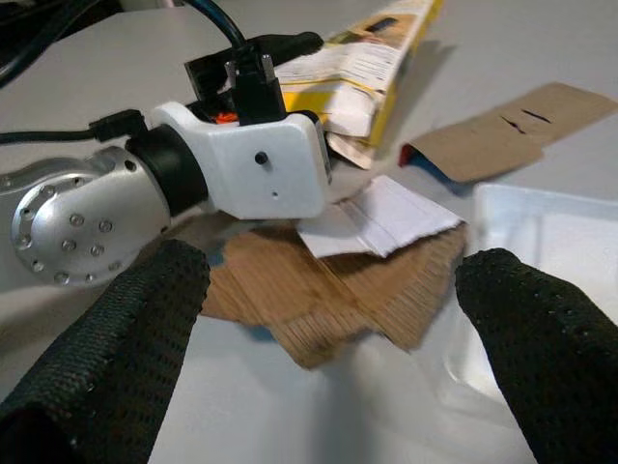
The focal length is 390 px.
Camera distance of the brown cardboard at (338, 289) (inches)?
7.3 inches
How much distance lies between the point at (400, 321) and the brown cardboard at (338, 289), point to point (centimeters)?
3.3 centimeters
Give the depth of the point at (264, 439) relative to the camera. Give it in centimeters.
14.6 centimeters
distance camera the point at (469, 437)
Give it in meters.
0.134 meters
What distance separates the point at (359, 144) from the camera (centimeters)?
26.0 centimeters
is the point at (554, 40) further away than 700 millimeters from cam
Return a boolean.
false
